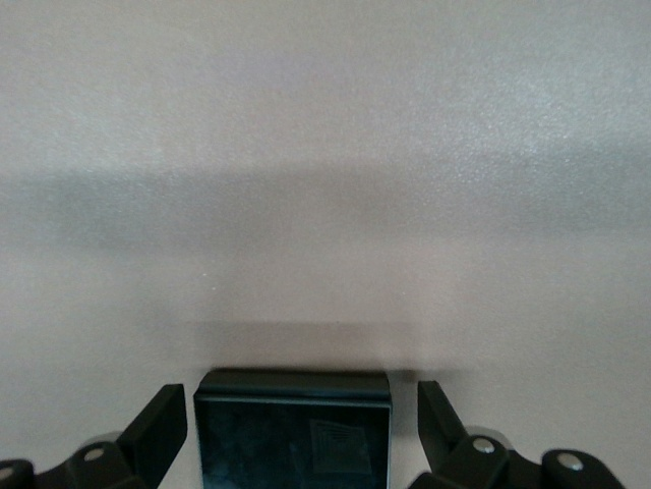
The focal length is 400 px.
**Need the left-right offset of the phone located at column 292, row 428 wrt the fingertips.**
0.2 cm to the left.

**Depth to the phone located at column 292, row 428, please.
A: 14.1 cm B: 24.3 cm C: 8.2 cm**
A

